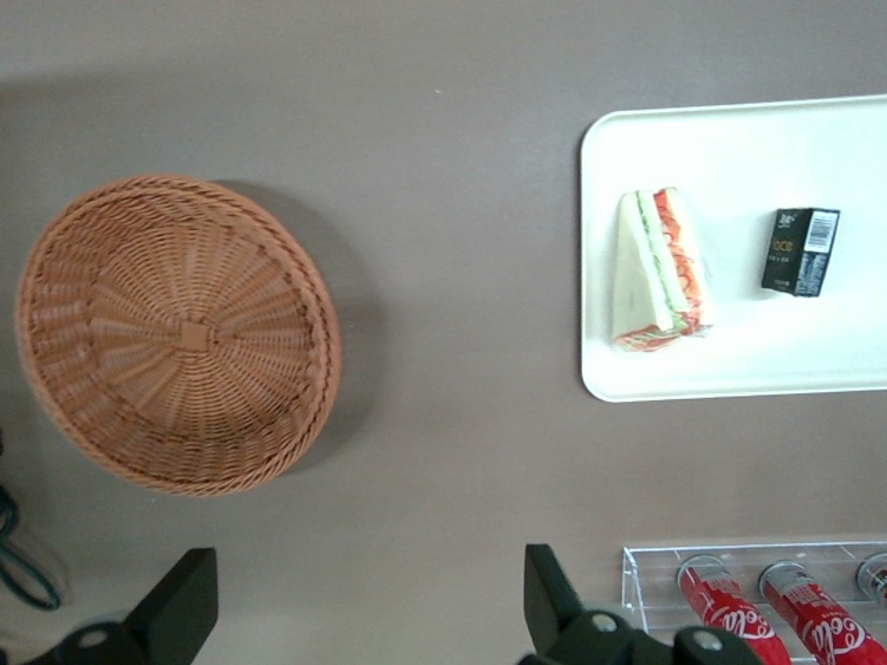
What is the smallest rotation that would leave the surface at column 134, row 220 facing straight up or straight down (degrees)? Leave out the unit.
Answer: 60
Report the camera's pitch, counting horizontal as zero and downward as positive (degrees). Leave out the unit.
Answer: 78
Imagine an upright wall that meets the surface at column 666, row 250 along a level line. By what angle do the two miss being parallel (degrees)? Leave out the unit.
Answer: 45
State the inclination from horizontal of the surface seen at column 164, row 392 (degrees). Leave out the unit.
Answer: 2
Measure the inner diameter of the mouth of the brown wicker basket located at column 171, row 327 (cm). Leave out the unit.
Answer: 27.1
